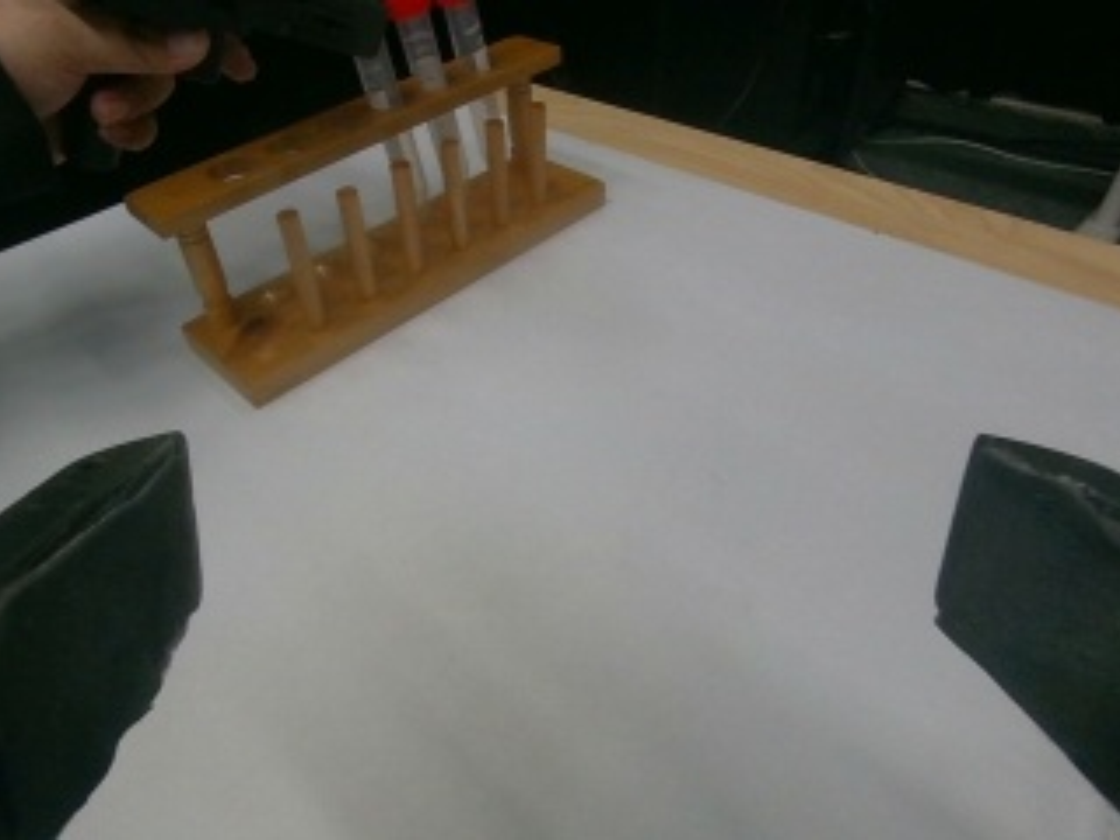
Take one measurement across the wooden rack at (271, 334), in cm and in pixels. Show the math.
Physical size ≈ 19.7 cm
Edge pixels: (200, 296), (544, 138)
Apparent size = √((544 - 200)² + (296 - 138)²) = 379 px
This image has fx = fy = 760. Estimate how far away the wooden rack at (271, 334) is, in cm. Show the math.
Distance = focal length × physical size / apparent size = 760 × 19.7 / 379 = 39.5 cm
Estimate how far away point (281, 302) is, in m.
0.38
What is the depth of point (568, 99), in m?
0.63
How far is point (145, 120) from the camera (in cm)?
34.3
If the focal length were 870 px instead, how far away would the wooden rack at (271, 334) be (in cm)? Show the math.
Distance = focal length × physical size / apparent size = 870 × 19.7 / 379 = 45.2 cm
